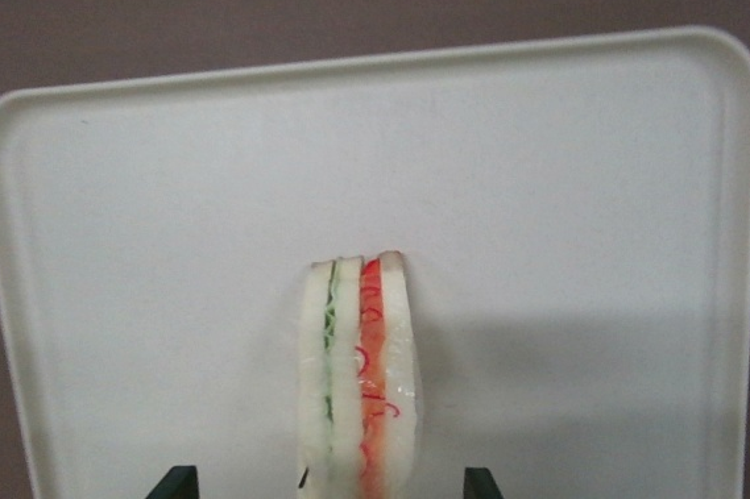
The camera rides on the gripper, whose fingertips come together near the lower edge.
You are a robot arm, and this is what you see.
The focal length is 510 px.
Question: How far must the jaws travel forward to reach the level of the sandwich?
Answer: 3.6 centimeters.

Question: how much do we translate the arm in the plane at right angles to the fingers to target the sandwich
Answer: Right 0.6 centimeters; up 0.3 centimeters.

